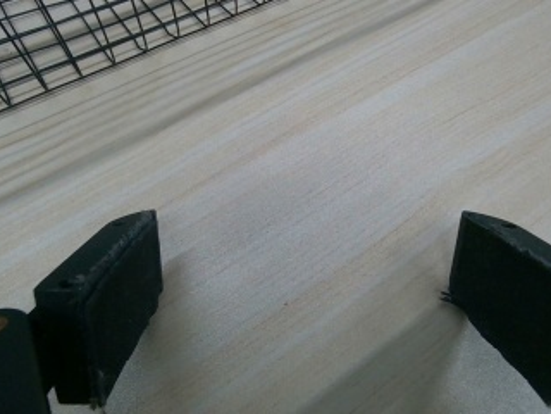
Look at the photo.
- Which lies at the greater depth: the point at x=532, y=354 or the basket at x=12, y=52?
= basket at x=12, y=52
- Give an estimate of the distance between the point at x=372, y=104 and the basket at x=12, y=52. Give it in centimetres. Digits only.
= 14.8
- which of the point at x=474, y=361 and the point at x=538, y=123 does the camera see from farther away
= point at x=538, y=123
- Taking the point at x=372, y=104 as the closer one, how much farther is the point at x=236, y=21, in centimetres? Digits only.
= 2.2
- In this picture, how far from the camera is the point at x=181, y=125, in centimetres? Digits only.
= 13.4
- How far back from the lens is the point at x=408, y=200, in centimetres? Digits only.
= 12.0
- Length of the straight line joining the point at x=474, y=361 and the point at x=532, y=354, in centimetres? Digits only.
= 3.1
